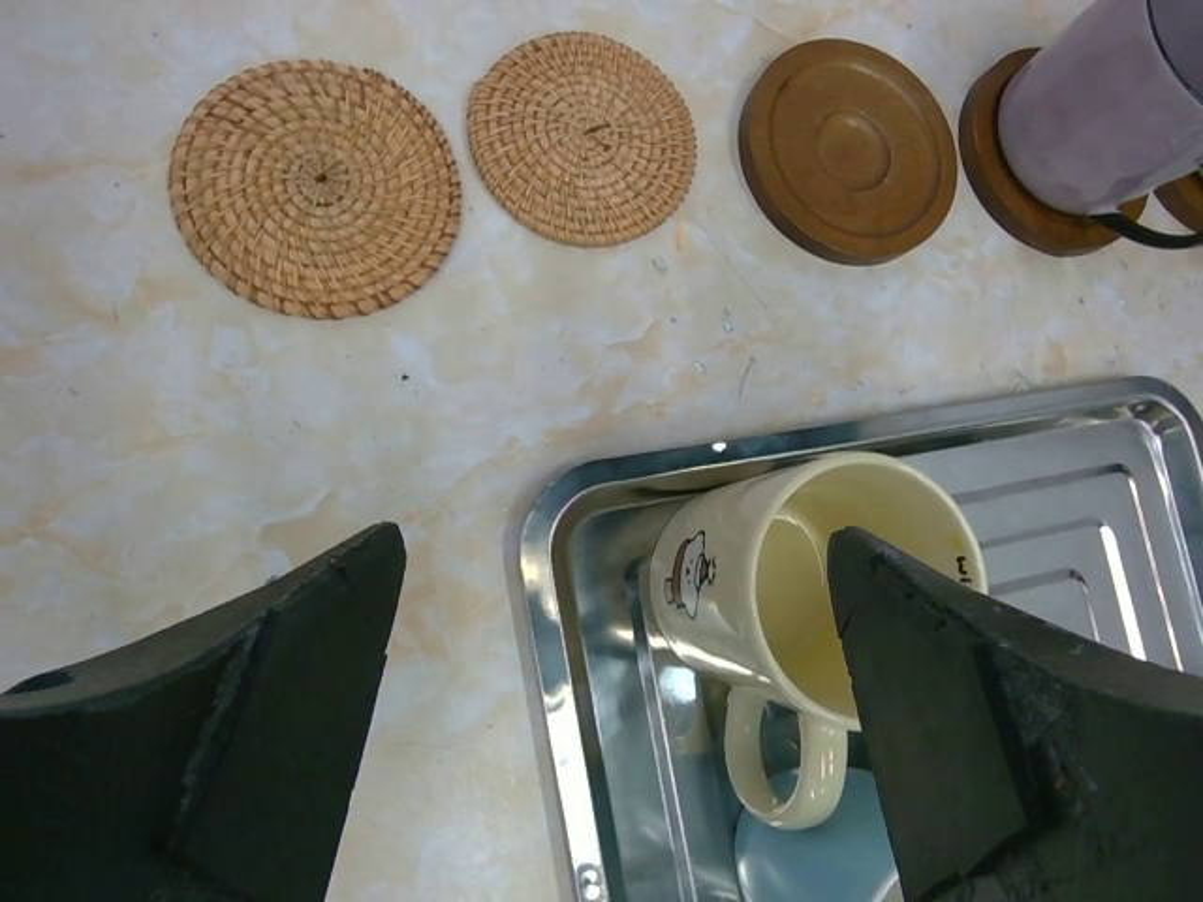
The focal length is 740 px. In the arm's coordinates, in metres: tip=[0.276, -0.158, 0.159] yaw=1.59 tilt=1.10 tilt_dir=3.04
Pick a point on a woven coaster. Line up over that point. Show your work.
Woven coaster: pixel (314, 179)
Spot straight below the gripper: (539, 576)
Error right in the picture ≈ -0.092 m
Error up in the picture ≈ 0.150 m
Picture right, in the arm's axes = (cos(yaw), sin(yaw)) = (cos(1.59), sin(1.59)) = (-0.019, 1.000)
Picture up, in the arm's axes = (-sin(yaw), cos(yaw)) = (-1.000, -0.019)
Move = error right · picture right + error up · picture up = -0.092 · (-0.019, 1.000) + 0.150 · (-1.000, -0.019) = (-0.148, -0.095) m
New position = tip + move = (0.276, -0.158) + (-0.148, -0.095) = (0.128, -0.253) m
Length of the move = √((-0.148)² + (-0.095)²) = 0.176 m
Lined up already (within 0.02 m)? 0.176 ≥ 0.02, so no
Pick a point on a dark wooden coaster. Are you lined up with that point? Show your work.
Dark wooden coaster: pixel (1059, 233)
Spot straight below the gripper: (539, 576)
Error right in the picture ≈ 0.254 m
Error up in the picture ≈ 0.170 m
Picture right, in the arm's axes = (cos(yaw), sin(yaw)) = (cos(1.59), sin(1.59)) = (-0.019, 1.000)
Picture up, in the arm's axes = (-sin(yaw), cos(yaw)) = (-1.000, -0.019)
Move = error right · picture right + error up · picture up = 0.254 · (-0.019, 1.000) + 0.170 · (-1.000, -0.019) = (-0.175, 0.251) m
New position = tip + move = (0.276, -0.158) + (-0.175, 0.251) = (0.101, 0.093) m
Length of the move = √((-0.175)² + 0.251²) = 0.306 m
Lined up (within 0.02 m)? 0.306 ≥ 0.02, so no
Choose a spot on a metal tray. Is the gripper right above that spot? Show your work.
Metal tray: pixel (1076, 483)
Spot straight below the gripper: (539, 576)
Error right in the picture ≈ 0.260 m
Error up in the picture ≈ 0.047 m
Picture right, in the arm's axes = (cos(yaw), sin(yaw)) = (cos(1.59), sin(1.59)) = (-0.019, 1.000)
Picture up, in the arm's axes = (-sin(yaw), cos(yaw)) = (-1.000, -0.019)
Move = error right · picture right + error up · picture up = 0.260 · (-0.019, 1.000) + 0.047 · (-1.000, -0.019) = (-0.052, 0.259) m
New position = tip + move = (0.276, -0.158) + (-0.052, 0.259) = (0.224, 0.101) m
Length of the move = √((-0.052)² + 0.259²) = 0.264 m
Lined up (within 0.02 m)? 0.264 ≥ 0.02, so no
